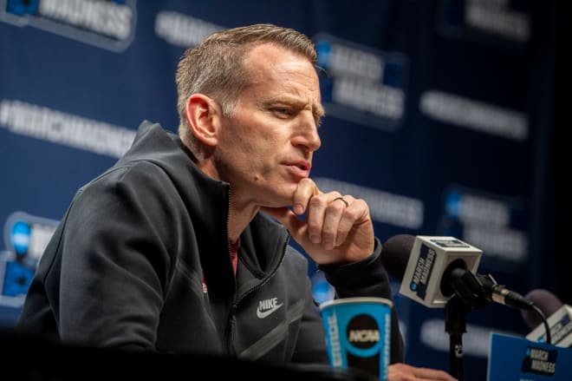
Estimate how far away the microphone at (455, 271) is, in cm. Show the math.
Edge pixels: (384, 244), (532, 306)
True size parallel to the image plane ≈ 17.8 cm
Apparent size = √((532 − 384)² + (306 − 244)²) = 160 px
Focal length ≈ 2840 px
Depth = focal length × true size / apparent size = 2840 × 17.8 / 160 = 315.9 cm
